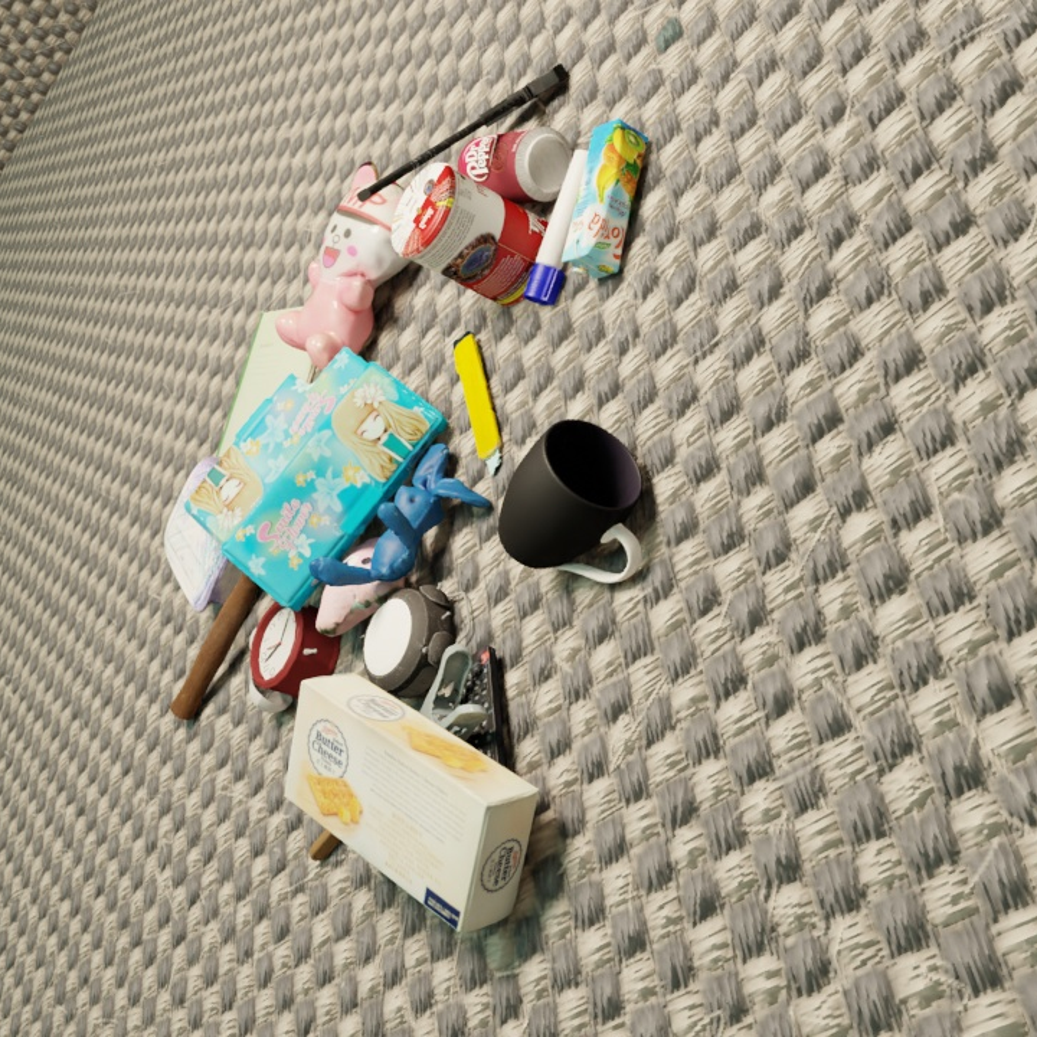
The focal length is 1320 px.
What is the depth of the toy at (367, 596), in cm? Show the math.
Opposite edges: (382, 540), (316, 629)
Real size ≈ 10.1 cm
Size in the image = √((382 − 316)² + (629 − 540)²) = 111 px
Distance from the camera = focal length × real size / size in the image = 1320 × 10.1 / 111 = 120.1 cm
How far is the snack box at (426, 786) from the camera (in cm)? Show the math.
Opposite edges: (294, 721), (521, 872)
Real size ≈ 20.2 cm
Size in the image = √((521 − 294)² + (872 − 721)²) = 273 px
Distance from the camera = focal length × real size / size in the image = 1320 × 20.2 / 273 = 97.7 cm
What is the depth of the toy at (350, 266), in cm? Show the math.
Opposite edges: (402, 188), (311, 363)
Real size ≈ 20.5 cm
Size in the image = √((402 − 311)² + (363 − 188)²) = 197 px
Distance from the camera = focal length × real size / size in the image = 1320 × 20.5 / 197 = 137.4 cm
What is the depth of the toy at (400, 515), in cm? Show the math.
Opposite edges: (309, 570), (449, 453)
Real size ≈ 15.7 cm
Size in the image = √((449 − 309)² + (570 − 453)²) = 182 px
Distance from the camera = focal length × real size / size in the image = 1320 × 15.7 / 182 = 113.9 cm
